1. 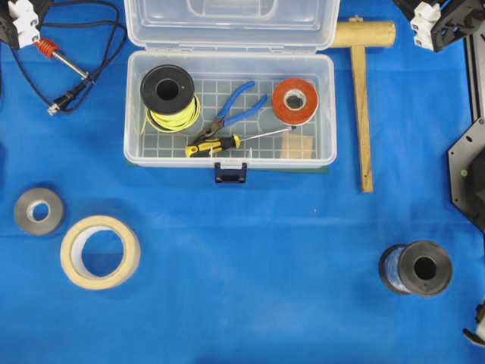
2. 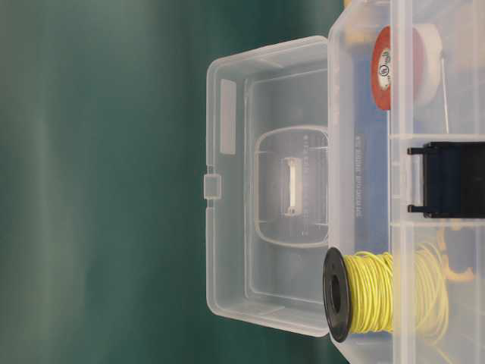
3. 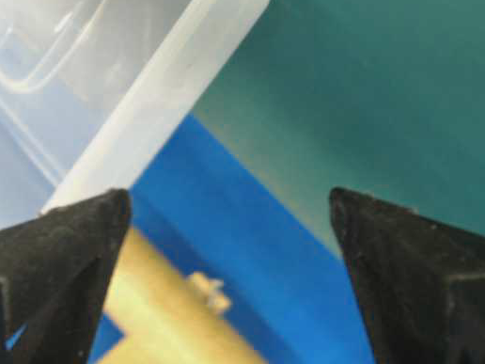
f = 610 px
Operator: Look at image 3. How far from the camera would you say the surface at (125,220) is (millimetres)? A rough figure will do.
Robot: Looking through the camera, the surface at (125,220) is about 151 millimeters away.
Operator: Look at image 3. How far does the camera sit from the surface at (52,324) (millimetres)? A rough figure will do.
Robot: The depth of the surface at (52,324) is 123 millimeters.
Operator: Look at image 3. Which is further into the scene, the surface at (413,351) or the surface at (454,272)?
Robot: For the surface at (413,351) versus the surface at (454,272), the deeper object is the surface at (413,351).
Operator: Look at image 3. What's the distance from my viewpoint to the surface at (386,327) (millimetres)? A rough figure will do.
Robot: The surface at (386,327) appears at a camera distance of 123 millimeters.
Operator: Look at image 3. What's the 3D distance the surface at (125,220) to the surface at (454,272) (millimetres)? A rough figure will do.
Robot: Straight-line distance, the surface at (125,220) to the surface at (454,272): 84 millimeters.
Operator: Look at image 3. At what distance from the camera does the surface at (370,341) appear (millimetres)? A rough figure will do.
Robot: Measured from the camera, the surface at (370,341) is 129 millimeters away.
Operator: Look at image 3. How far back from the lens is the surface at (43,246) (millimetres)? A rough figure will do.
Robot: The z-distance from the camera to the surface at (43,246) is 106 millimeters.
